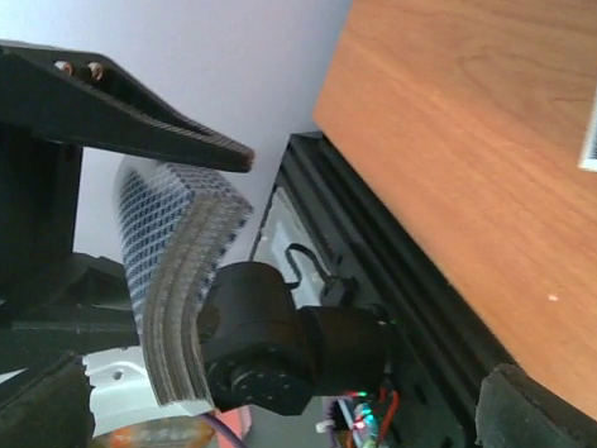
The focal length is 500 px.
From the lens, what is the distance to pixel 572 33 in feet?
0.837

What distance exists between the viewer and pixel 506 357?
0.924 ft

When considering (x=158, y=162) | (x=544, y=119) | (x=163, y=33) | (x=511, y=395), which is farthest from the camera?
(x=163, y=33)

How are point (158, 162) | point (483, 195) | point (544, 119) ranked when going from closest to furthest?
point (158, 162) → point (544, 119) → point (483, 195)

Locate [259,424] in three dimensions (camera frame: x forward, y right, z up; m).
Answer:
(0.572, -0.045, -0.230)

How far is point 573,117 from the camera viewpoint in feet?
0.818

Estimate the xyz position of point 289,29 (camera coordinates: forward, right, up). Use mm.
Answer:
(530, -10, 210)

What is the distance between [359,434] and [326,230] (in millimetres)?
185

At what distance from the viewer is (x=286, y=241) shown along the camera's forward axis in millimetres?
568

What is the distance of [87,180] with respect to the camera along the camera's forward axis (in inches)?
21.71

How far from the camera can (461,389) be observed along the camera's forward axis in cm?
30.2

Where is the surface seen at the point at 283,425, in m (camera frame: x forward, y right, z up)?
(0.515, -0.015, -0.208)

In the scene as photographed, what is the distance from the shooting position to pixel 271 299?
1.022 feet

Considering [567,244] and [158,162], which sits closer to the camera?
[158,162]

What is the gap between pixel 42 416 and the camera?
0.249ft

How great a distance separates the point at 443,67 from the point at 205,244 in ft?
0.918

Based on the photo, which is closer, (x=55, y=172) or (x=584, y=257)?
(x=55, y=172)

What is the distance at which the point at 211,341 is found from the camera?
288 mm

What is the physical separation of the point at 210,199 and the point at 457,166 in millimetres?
239

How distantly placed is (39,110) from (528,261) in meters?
0.239

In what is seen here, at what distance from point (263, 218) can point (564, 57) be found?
1.455 ft

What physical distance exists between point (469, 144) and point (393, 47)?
135 millimetres

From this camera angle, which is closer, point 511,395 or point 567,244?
point 511,395
